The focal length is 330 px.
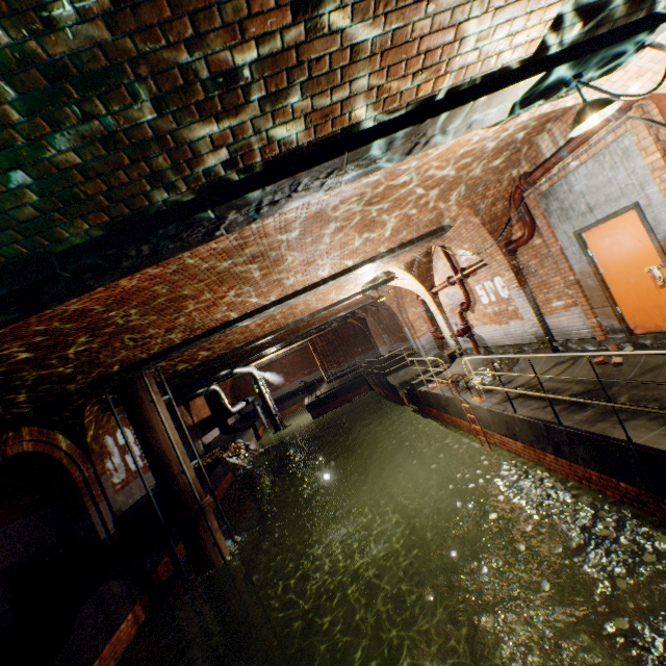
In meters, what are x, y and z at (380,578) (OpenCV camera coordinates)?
(1.69, 8.73, 11.86)

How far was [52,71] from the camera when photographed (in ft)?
5.43

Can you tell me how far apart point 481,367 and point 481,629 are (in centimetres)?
681

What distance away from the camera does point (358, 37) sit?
7.14 feet

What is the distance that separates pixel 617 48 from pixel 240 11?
146 inches

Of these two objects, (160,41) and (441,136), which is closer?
(160,41)

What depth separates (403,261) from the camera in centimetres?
1186

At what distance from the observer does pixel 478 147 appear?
5.29 meters

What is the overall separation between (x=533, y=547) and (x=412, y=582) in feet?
14.3

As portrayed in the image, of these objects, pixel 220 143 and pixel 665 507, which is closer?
pixel 220 143

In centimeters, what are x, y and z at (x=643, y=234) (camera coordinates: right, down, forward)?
(492, -156, 527)

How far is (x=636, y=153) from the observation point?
16.0 ft

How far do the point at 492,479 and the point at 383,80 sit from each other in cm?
1053

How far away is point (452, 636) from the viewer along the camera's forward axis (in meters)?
8.71

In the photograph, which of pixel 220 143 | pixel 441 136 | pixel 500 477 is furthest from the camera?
pixel 500 477

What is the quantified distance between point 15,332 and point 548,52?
21.2 feet

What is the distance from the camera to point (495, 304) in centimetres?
982

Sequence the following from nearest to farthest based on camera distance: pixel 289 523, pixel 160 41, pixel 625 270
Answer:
pixel 160 41 → pixel 625 270 → pixel 289 523

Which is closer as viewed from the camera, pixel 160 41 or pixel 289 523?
pixel 160 41

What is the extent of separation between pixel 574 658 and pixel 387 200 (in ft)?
31.7

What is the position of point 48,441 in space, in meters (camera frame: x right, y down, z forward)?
(-9.01, 3.44, 10.55)

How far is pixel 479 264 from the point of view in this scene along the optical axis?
940 cm

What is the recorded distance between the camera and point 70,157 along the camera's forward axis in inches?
80.6
